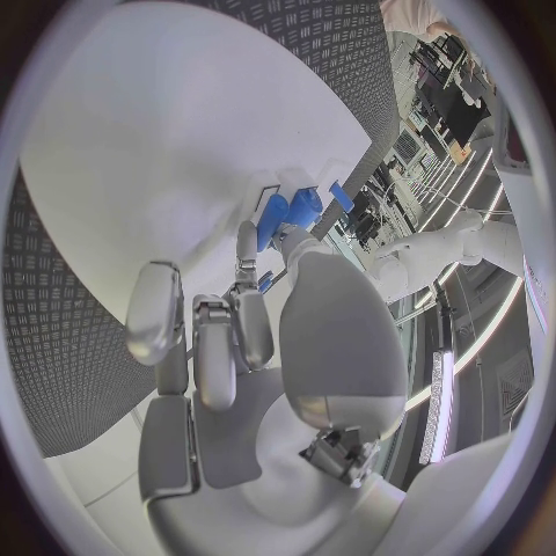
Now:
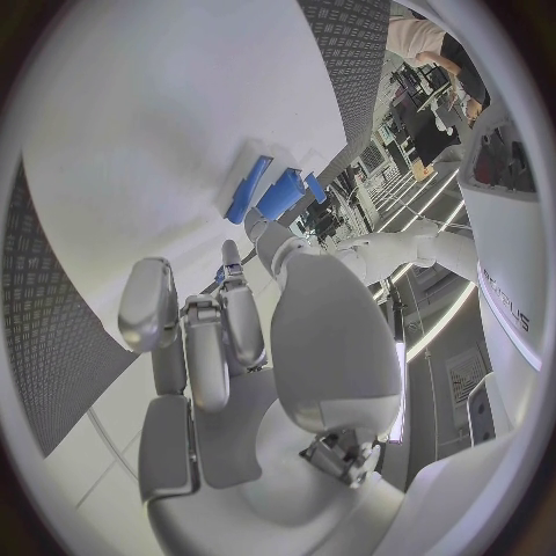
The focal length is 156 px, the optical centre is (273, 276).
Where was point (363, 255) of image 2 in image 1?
[404, 261]
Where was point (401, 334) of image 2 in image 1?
[449, 341]
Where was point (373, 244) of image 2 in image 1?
[415, 247]
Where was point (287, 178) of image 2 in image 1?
[300, 200]
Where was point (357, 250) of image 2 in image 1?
[398, 256]
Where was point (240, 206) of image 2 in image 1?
moved
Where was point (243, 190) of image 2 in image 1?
moved
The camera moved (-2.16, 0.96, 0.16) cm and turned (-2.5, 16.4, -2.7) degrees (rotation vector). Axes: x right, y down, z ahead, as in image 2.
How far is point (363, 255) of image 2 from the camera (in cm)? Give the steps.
Same point in image 1: (404, 261)
Lens distortion: too large to triangulate
Depth ≈ 36.1 cm
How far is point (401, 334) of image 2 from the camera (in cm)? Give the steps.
Same point in image 1: (449, 341)
Lens distortion: too large to triangulate
Depth ≈ 58.7 cm
